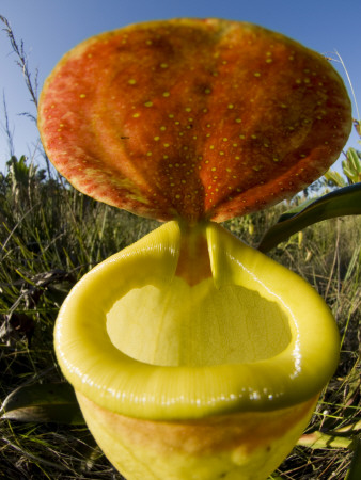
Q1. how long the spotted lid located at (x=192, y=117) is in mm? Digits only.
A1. 63

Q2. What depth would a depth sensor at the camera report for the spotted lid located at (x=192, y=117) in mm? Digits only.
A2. 105

